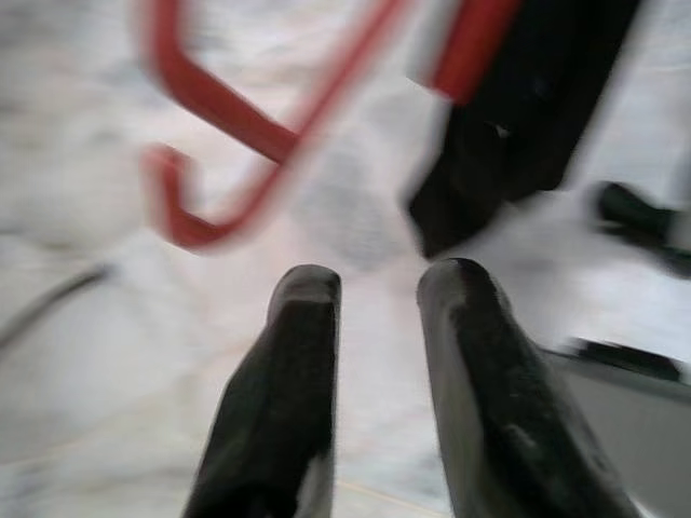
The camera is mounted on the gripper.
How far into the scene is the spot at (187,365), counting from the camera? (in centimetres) Roughly 78.1 cm
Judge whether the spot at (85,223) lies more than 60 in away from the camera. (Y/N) N
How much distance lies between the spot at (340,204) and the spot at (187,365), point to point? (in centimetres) Roughly 39.5 cm
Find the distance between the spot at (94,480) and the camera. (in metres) Roughly 0.795 m
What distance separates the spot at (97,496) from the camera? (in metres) Roughly 0.792 m
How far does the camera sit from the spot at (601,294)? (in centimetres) Roughly 64.3 cm
